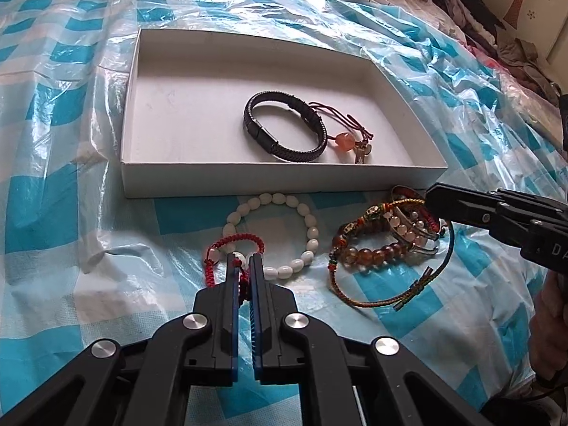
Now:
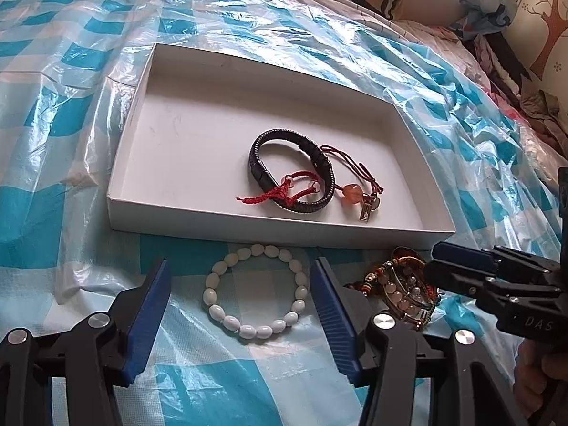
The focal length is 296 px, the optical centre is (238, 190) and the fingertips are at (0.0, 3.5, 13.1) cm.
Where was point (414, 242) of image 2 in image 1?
[410, 181]
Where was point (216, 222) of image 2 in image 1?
[224, 173]
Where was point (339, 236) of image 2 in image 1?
[340, 178]
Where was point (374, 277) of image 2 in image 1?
[376, 211]
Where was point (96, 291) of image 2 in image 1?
[122, 253]
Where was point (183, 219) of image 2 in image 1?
[193, 175]
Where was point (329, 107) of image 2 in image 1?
[311, 69]
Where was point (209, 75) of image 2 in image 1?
[194, 52]
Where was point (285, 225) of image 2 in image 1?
[289, 170]
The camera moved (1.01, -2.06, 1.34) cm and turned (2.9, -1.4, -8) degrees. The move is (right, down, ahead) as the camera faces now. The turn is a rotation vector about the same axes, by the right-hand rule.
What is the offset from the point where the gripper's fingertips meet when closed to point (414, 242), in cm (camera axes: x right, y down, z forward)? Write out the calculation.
Same point in image 1: (410, 181)
Lens distortion: too large to triangulate
Depth ≈ 22.2 cm
Right of the camera ≈ 15.4 cm
Down from the camera ≈ 4.5 cm
Offset = (right, down, depth) − fingertips = (15.4, 4.5, 22.2) − (0.0, 3.5, 13.1) = (15.4, 1.0, 9.1) cm
Between the fingers? no
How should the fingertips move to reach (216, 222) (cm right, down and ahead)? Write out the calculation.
Same point in image 1: (224, 173)
Lens distortion: small
With the camera's turn undone = (224, 173) rotated by (-2.9, 1.4, 8) degrees = (233, 187)
Shift in y = 187 − 222 = -35 px
Pixels from centre = 187 − 190 = -3 px
Depth = (focal length × move down − pixels from centre × move ahead) / shift = (296 × (-2.06) − (-3) × 1.34) / (-35) = (-609.76 − (-4.02)) / (-35) = -605.74 / (-35) = 17.3 cm
Right of the camera = (x − centre x) × depth / focal length = (216 − 238) × 17.3 / 296 = -1.3 cm
Down from the camera = (y − centre y) × depth / focal length = (222 − 190) × 17.3 / 296 = 1.9 cm
Offset = (right, down, depth) − fingertips = (-1.3, 1.9, 17.3) − (0.0, 3.5, 13.1) = (-1.3, -1.6, 4.2) cm
Between the fingers? no
